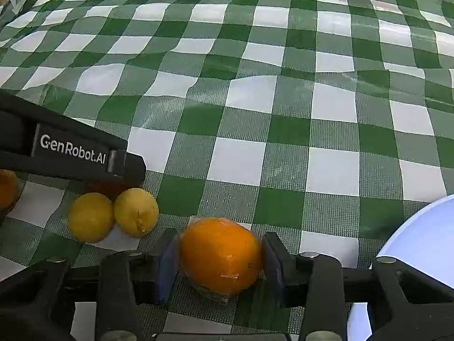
Q1. Swinging the camera right or left would put the small yellow fruit at (135, 209) farther from the centre of view. Which is it?
A1. Right

Q2. Which way should the camera pan to push the green-and-white checked cloth at (323, 41) further from the centre of the view, left or right?
A2. Left

